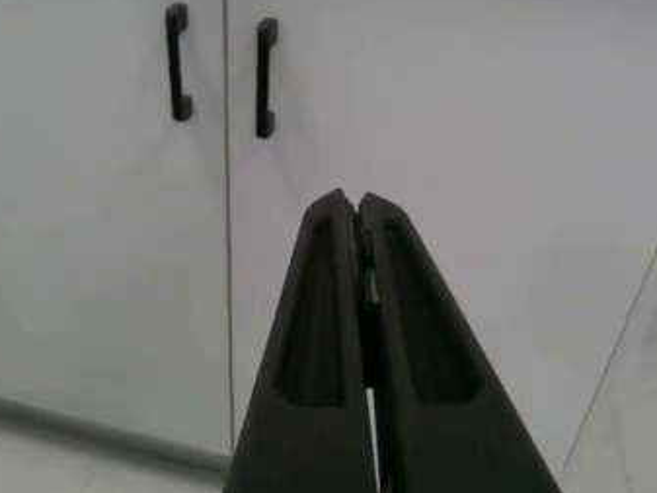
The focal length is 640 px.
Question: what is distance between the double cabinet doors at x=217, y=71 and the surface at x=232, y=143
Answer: ~70 millimetres

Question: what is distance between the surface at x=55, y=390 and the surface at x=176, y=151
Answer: ~489 millimetres

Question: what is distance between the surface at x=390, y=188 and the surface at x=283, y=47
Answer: ~156 millimetres

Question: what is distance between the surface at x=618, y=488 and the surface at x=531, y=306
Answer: ~477 millimetres

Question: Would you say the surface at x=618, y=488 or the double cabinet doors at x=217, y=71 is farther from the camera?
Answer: the surface at x=618, y=488

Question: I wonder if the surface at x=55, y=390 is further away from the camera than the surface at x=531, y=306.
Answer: yep

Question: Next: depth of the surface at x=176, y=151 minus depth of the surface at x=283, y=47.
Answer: ~81 millimetres

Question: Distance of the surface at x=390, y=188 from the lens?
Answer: ~576 millimetres

